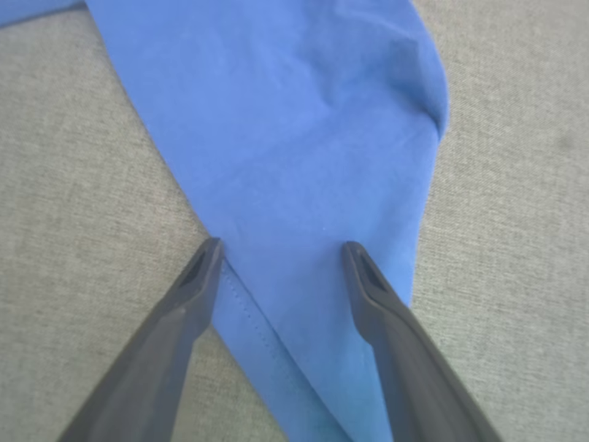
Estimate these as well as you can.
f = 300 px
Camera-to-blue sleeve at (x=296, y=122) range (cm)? 12.1
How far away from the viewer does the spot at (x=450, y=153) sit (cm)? 13.7
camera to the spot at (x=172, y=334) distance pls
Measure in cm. 7.0
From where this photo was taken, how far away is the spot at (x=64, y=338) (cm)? 10.1
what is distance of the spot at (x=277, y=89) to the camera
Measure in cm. 12.1
